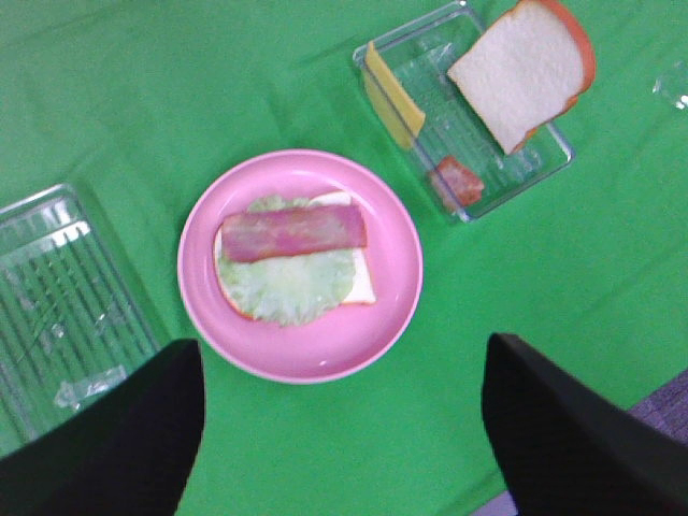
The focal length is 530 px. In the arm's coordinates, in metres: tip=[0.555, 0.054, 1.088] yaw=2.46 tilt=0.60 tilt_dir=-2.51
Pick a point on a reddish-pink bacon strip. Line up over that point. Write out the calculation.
Reddish-pink bacon strip: pixel (254, 235)
Spot straight below the gripper: (261, 355)
Offset right in the picture ~ -0.012 m
Offset up in the picture ~ 0.099 m
Picture right, in the arm's axes = (cos(yaw), sin(yaw)) = (cos(2.46), sin(2.46)) = (-0.777, 0.630)
Picture up, in the arm's axes = (-sin(yaw), cos(yaw)) = (-0.630, -0.777)
Move = offset right * picture right + offset up * picture up = -0.012 * (-0.777, 0.630) + 0.099 * (-0.630, -0.777) = (-0.053, -0.084) m
Target = tip + move = (0.555, 0.054) + (-0.053, -0.084) = (0.502, -0.030) m
Distance to move = sqrt((-0.053)**2 + (-0.084)**2) = 0.099 m
Lined up before moving (within 0.02 m)? 0.099 >= 0.02, so no
